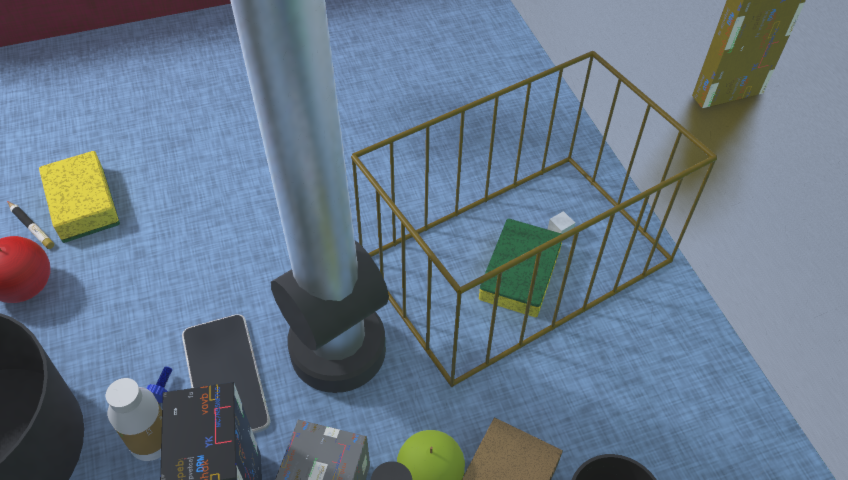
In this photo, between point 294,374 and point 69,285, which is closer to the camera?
point 294,374

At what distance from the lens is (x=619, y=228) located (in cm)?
100.8

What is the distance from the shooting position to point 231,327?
0.902 meters

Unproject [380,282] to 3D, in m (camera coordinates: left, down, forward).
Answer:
(0.043, 0.042, 0.784)

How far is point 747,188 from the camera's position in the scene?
6.550 ft

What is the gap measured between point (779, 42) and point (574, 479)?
5.685 feet

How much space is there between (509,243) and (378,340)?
0.678ft

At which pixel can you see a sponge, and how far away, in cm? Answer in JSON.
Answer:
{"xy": [78, 196], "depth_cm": 98.6}

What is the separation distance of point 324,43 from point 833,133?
195.7 centimetres

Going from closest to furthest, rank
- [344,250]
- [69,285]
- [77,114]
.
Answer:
[344,250] → [69,285] → [77,114]

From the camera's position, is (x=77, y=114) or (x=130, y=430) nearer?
(x=130, y=430)

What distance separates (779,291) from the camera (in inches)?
71.00

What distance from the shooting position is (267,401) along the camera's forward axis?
2.805 ft

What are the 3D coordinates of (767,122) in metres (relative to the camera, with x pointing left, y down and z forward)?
(-0.928, -0.317, 2.145)

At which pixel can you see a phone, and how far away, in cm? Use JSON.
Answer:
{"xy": [227, 362], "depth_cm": 87.4}

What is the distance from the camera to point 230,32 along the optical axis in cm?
124.3

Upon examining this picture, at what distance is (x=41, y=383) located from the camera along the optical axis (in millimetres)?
861

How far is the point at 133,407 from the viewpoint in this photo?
2.440 ft

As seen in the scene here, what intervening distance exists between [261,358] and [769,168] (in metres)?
1.603
